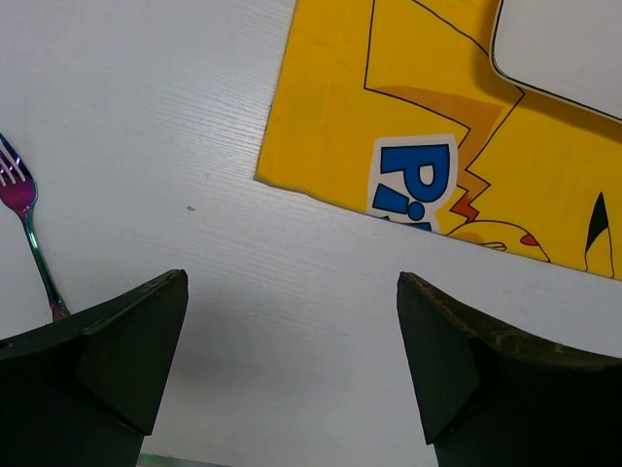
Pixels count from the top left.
> Which is further into the scene, pixel (160, 432) or pixel (600, 298)?
Pixel (600, 298) lies farther out.
> Please tell me the depth of pixel (46, 350) as seen from the camera.
Close to 72 millimetres.
> Estimate the distance between the camera and pixel (145, 417).
Roughly 113 millimetres from the viewpoint.
> What's the camera depth reading for pixel (499, 59)?
322 millimetres, roughly.
> How long would a straight line from pixel (310, 336) to pixel (145, 417) be?
I'd say 230 millimetres.
> How much distance separates the camera from pixel (310, 336)?
Its depth is about 334 millimetres.
